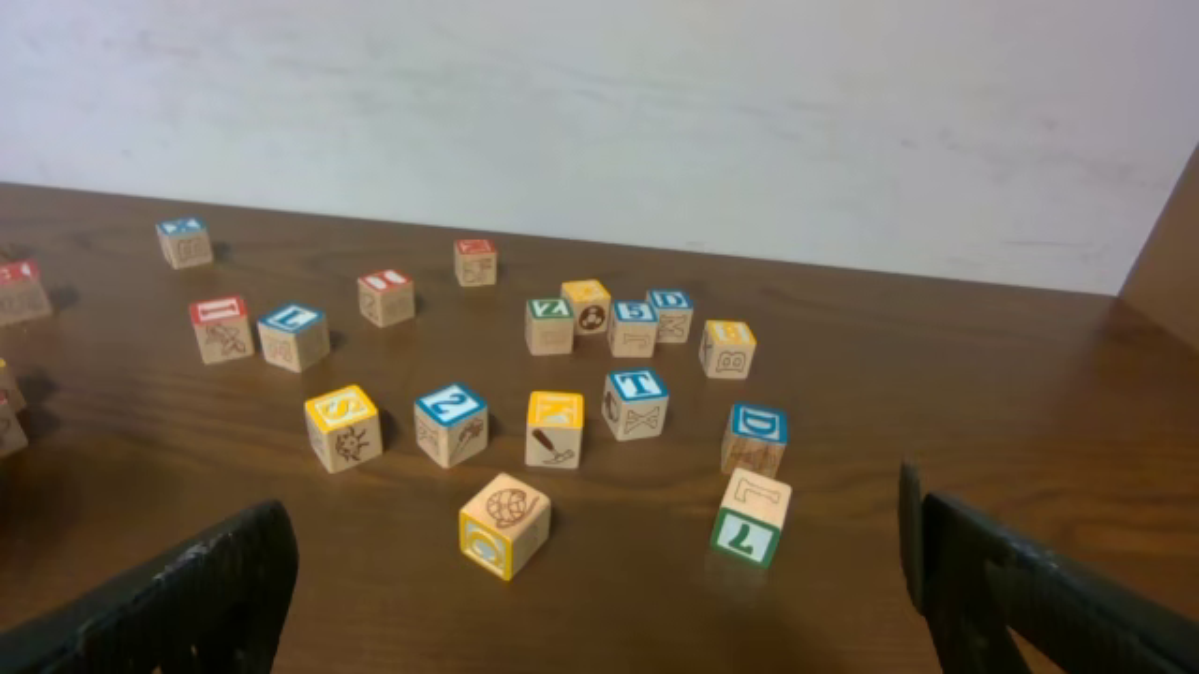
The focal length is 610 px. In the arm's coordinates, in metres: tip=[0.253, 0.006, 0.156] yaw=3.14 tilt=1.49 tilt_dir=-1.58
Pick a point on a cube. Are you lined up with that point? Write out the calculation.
Cube: pixel (506, 513)
Spot straight below the gripper: below the picture
Offset right in the picture ≈ -0.030 m
Offset up in the picture ≈ 0.132 m
Picture right, in the arm's axes = (cos(yaw), sin(yaw)) = (cos(3.14), sin(3.14)) = (-1.000, 0.002)
Picture up, in the arm's axes = (-sin(yaw), cos(yaw)) = (-0.002, -1.000)
Move = offset right * picture right + offset up * picture up = -0.030 * (-1.000, 0.002) + 0.132 * (-0.002, -1.000) = (0.030, -0.132) m
New position = tip + move = (0.253, 0.006) + (0.030, -0.132) = (0.283, -0.126) m
Length of the move = sqrt(0.030^2 + (-0.132)^2) = 0.135 m
Lined up (within 0.02 m)? 0.135 >= 0.02, so no
